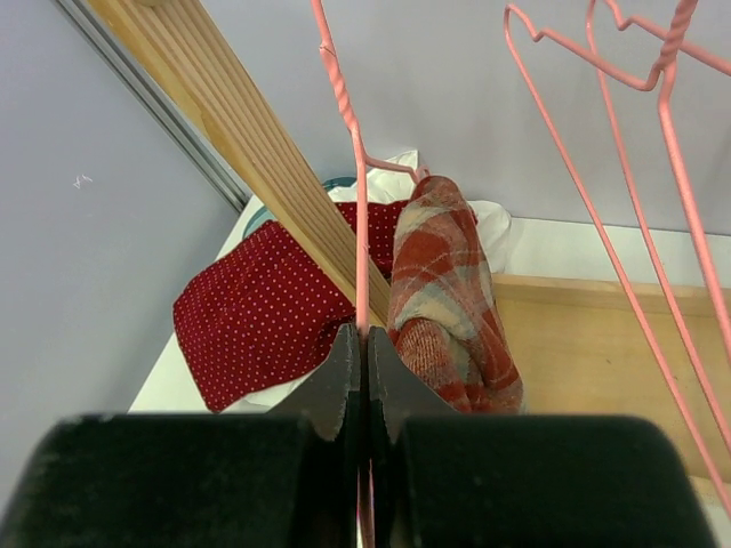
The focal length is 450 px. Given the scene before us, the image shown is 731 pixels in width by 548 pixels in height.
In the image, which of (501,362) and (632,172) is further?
(632,172)

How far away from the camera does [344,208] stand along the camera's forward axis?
628 millimetres

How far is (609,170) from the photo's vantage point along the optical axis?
1.903 ft

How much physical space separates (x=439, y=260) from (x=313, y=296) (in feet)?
0.828

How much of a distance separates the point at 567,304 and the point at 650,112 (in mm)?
257

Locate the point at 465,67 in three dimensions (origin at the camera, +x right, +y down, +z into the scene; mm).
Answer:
(111, -246, 519)

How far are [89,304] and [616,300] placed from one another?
2.620ft

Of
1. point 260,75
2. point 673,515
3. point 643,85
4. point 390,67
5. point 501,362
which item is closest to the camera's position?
point 673,515

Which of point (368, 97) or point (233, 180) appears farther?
point (233, 180)

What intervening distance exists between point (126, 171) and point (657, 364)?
32.99 inches

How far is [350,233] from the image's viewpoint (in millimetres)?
405

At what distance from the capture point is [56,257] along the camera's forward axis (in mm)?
669

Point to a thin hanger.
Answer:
(363, 240)

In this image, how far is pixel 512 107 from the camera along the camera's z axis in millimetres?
547

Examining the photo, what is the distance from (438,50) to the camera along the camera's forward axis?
511mm

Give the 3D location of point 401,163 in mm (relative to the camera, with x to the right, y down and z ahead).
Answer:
(48, -175, 680)

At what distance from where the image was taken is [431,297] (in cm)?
27.1

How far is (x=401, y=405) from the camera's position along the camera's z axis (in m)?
0.082
